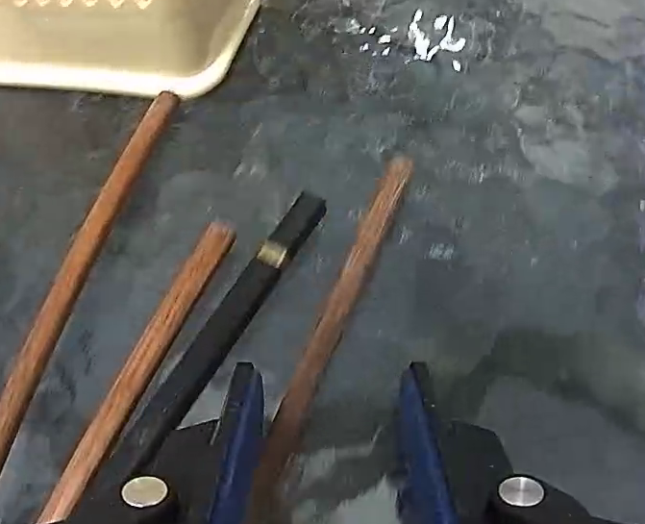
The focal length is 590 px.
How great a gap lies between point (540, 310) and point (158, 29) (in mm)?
132

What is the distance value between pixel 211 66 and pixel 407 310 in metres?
0.099

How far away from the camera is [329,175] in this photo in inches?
6.46

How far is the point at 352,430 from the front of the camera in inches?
5.07

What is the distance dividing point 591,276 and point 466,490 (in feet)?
0.288

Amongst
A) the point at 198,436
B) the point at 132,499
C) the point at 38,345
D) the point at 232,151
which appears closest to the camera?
the point at 132,499

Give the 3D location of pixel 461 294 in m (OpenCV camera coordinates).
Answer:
(0.035, 0.008, 0.145)

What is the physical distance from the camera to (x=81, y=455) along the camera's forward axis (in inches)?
4.72

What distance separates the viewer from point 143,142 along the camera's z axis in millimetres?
162

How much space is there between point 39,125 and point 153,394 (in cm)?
10.3

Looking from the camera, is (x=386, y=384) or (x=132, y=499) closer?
(x=132, y=499)

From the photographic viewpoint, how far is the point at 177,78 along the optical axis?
17.6cm

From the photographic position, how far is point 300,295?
14.6 centimetres

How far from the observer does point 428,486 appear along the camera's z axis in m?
0.086

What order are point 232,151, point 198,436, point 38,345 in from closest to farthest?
1. point 198,436
2. point 38,345
3. point 232,151

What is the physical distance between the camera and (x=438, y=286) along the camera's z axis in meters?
0.147

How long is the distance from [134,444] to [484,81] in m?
0.151

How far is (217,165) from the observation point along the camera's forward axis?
166 mm

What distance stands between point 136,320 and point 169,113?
6.6 cm

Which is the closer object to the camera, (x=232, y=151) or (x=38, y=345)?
(x=38, y=345)

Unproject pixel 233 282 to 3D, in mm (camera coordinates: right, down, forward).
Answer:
(-22, 5, 147)

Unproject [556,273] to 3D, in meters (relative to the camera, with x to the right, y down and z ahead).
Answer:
(0.062, 0.004, 0.148)
